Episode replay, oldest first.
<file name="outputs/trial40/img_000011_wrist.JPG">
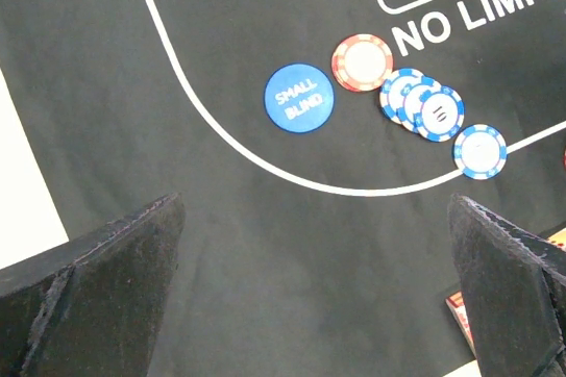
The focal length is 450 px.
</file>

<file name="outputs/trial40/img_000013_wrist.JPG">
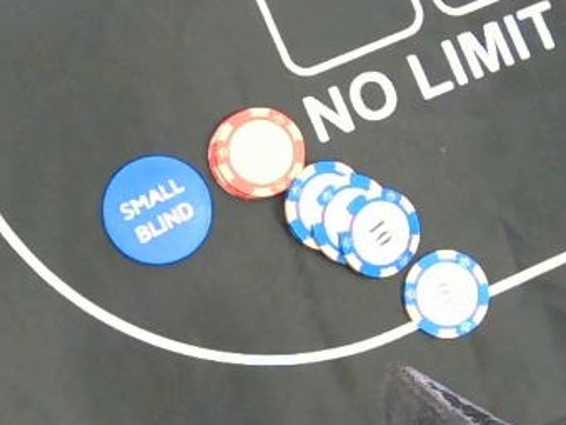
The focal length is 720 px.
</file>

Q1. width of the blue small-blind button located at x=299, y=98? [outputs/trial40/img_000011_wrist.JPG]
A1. About 5.0 cm, judging by the image.

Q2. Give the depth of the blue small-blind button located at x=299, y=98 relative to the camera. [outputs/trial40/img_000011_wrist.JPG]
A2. 31.5 cm or so.

